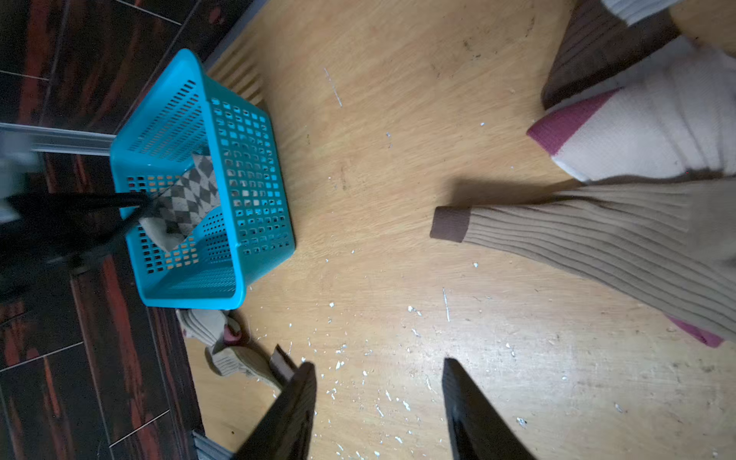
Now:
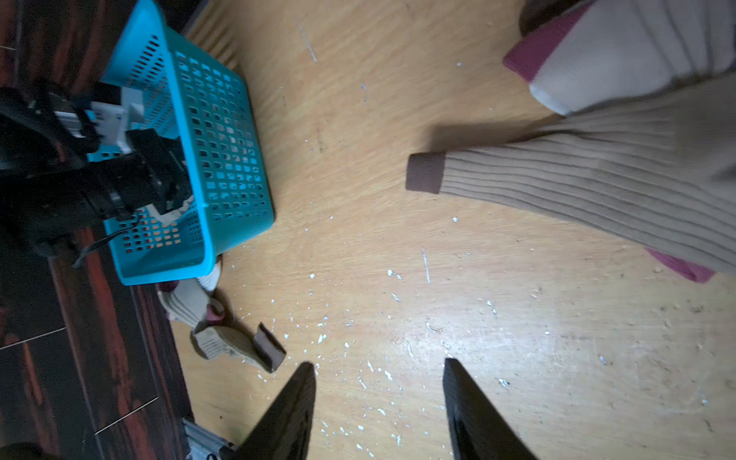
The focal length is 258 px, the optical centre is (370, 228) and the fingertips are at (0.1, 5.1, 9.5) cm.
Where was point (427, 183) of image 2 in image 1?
[452, 234]
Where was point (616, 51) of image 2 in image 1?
[633, 137]
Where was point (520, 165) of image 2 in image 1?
[541, 225]
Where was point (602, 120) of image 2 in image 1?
[620, 193]
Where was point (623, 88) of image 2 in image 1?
[639, 169]
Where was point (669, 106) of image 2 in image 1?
[684, 194]
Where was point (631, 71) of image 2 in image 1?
[646, 155]
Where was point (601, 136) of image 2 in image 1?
[619, 207]
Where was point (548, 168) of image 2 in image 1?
[567, 230]
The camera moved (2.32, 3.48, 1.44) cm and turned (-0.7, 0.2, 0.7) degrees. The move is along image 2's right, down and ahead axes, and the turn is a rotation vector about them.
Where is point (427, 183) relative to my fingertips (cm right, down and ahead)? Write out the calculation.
Same point in image 1: (452, 234)
Lens distortion: small, but non-square pixels can throw off triangulation
Depth: about 20.4 cm
Right of the camera: about 4.5 cm
Down from the camera: about -3.3 cm
Offset = (right, down, depth) - fingertips = (4.5, -3.3, 20.4) - (0.1, 5.1, 9.5) = (4.4, -8.4, 10.9) cm
Between the fingers? no
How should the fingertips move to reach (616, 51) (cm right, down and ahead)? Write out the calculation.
Same point in image 1: (633, 137)
Lens distortion: small
With the camera's turn undone = (633, 137) rotated by (0.7, -0.2, -0.7) degrees = (631, 131)
Disparity in y = 131 - 51 = 80 px
Pixels from centre = 131 - 228 = -97 px
Depth = (focal length * move down - pixels from centre * move ahead) / disparity = (258 * 3.48 - (-97) * 1.44) / 80 = (897.84 - (-139.68)) / 80 = 1037.52 / 80 = 13.0 cm
Right of the camera: about 12.5 cm
Down from the camera: about -8.4 cm
Offset = (right, down, depth) - fingertips = (12.5, -8.4, 13.0) - (0.1, 5.1, 9.5) = (12.4, -13.5, 3.5) cm
Between the fingers? no
